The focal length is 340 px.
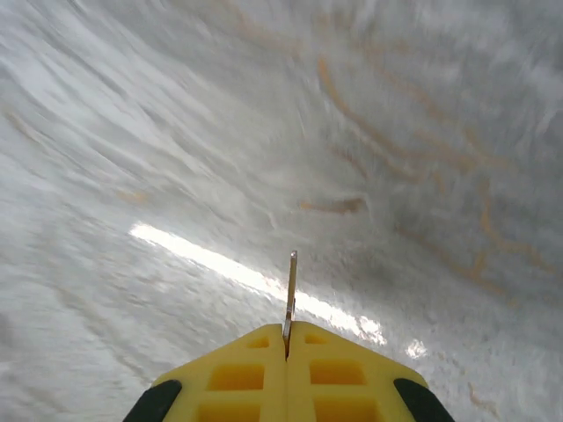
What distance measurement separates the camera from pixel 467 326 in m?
0.120

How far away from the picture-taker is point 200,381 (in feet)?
0.211

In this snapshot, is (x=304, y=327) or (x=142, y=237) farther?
(x=142, y=237)

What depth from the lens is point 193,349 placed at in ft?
0.477

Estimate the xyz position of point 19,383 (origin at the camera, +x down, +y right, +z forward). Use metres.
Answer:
(0.087, -0.132, 0.171)

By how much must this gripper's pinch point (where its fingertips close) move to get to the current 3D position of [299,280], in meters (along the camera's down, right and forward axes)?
(-0.010, 0.005, 0.036)

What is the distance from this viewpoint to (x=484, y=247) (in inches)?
4.48

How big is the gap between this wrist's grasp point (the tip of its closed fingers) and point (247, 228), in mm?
49

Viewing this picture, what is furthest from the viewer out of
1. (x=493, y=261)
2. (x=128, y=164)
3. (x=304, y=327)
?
(x=128, y=164)

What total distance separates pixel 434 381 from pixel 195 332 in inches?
3.73

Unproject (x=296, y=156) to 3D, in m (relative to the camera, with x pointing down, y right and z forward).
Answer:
(-0.020, 0.005, 0.122)

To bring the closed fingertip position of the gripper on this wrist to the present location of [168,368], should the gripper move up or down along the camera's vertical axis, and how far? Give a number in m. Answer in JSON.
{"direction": "down", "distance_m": 0.034}

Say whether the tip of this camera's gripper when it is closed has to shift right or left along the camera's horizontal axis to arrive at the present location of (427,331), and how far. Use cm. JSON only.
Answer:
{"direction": "right", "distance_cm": 5.1}

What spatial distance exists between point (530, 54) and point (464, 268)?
0.069 metres

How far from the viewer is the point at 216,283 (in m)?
0.137

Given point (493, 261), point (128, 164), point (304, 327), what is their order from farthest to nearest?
point (128, 164) > point (493, 261) > point (304, 327)

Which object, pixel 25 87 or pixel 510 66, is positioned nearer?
pixel 510 66

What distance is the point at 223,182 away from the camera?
0.129 m

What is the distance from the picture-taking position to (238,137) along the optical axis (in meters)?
0.125

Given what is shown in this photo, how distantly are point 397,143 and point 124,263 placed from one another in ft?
0.388

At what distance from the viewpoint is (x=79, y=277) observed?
0.496 ft

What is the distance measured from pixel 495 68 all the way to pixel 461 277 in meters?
0.068

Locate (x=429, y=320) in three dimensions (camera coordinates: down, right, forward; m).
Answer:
(0.039, 0.053, 0.122)

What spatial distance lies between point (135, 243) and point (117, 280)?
0.020m

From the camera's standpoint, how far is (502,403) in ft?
0.400

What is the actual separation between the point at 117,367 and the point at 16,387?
6.3 cm
